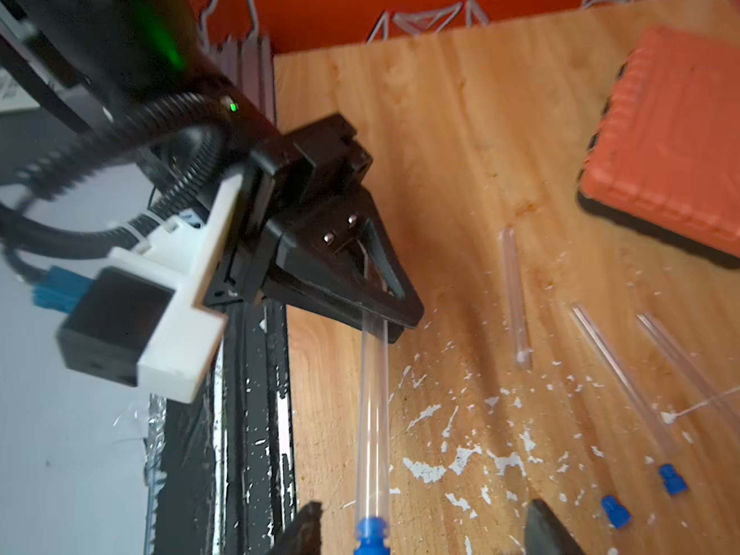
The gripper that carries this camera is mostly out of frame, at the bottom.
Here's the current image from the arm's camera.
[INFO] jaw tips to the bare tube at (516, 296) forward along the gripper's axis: 301 mm
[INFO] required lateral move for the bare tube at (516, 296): right
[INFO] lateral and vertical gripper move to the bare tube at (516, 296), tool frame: 93 mm right, then 82 mm down
